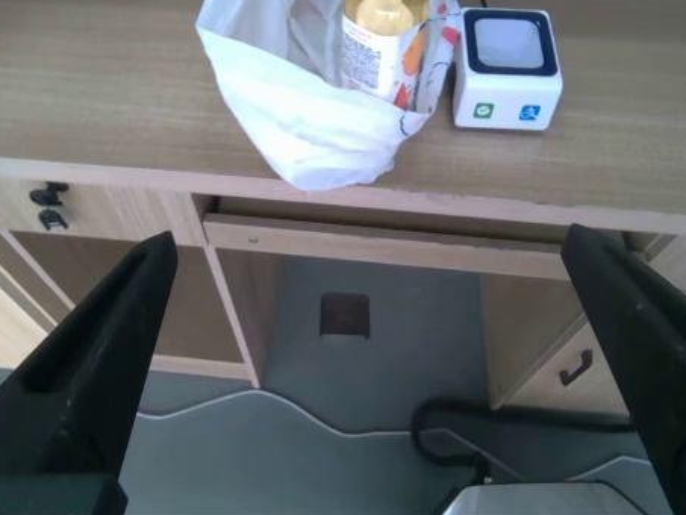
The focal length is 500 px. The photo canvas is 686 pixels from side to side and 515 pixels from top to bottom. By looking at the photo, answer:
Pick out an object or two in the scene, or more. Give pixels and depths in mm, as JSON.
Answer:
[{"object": "drawer", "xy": [383, 246], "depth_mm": 565}]

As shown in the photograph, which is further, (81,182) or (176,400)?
(176,400)

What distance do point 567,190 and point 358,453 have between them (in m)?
0.719

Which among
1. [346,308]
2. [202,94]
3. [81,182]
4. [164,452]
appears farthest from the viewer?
[346,308]

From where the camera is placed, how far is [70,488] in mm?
64

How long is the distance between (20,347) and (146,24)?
649 millimetres

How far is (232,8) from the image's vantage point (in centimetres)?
43.5

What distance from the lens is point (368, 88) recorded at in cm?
42.9

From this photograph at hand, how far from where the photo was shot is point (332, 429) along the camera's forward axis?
3.348 feet

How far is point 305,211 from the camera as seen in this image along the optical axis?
1.812 ft

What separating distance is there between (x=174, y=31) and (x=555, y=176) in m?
0.455

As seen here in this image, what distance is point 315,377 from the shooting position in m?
1.080

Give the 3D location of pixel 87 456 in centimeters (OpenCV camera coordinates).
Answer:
(-4.4, 3.4, 8.1)

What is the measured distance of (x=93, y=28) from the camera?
0.577 meters

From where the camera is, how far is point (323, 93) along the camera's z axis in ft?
1.328

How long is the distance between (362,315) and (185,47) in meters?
0.739

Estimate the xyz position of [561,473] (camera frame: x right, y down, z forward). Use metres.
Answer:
(0.430, 0.430, 0.997)

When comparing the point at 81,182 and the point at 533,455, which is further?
the point at 533,455
